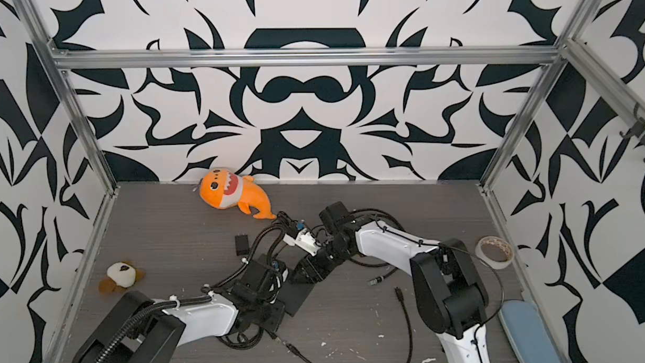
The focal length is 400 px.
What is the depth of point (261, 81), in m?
1.03
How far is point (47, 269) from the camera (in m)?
0.97
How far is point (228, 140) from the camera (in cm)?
116.5
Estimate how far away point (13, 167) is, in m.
0.84
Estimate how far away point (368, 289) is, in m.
1.01
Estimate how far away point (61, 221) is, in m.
1.01
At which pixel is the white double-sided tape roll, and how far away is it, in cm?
(496, 253), 107.8 cm
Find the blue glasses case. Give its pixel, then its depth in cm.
(531, 340), 89.9 cm
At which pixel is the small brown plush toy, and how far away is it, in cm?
(121, 275), 99.7 cm
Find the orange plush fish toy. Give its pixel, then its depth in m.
(222, 188), 1.106 m
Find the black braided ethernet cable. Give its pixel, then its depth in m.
(297, 354), 0.897 m
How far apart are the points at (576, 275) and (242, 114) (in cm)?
91.5
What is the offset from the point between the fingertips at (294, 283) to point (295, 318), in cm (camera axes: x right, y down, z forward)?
0.1, 7.9, -4.3
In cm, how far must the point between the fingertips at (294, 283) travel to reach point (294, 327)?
11.5
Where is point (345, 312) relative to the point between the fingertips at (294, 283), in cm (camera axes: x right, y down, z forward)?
12.3, 6.5, -3.6
